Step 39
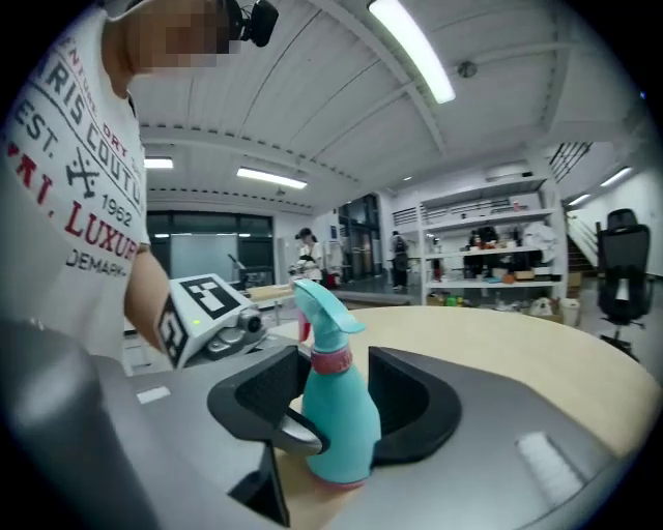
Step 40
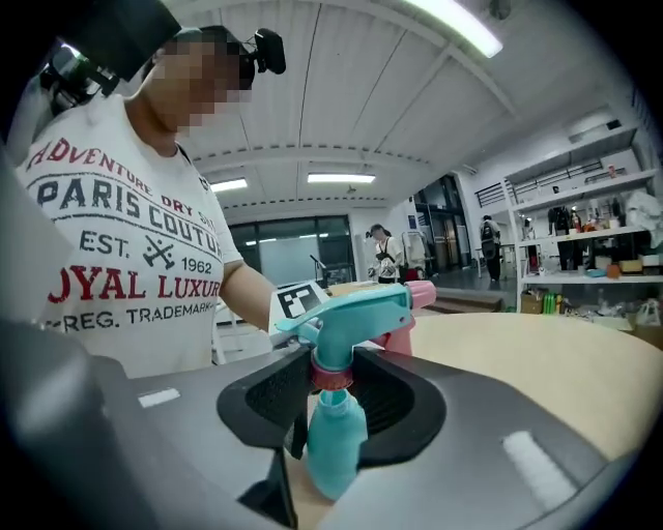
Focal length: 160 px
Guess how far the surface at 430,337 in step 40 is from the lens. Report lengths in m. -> 0.42 m
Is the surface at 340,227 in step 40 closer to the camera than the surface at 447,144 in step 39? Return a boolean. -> false
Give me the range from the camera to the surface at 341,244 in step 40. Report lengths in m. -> 4.45 m
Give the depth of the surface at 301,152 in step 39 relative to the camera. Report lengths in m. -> 2.16 m
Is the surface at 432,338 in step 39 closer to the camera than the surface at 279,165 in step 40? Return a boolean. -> true
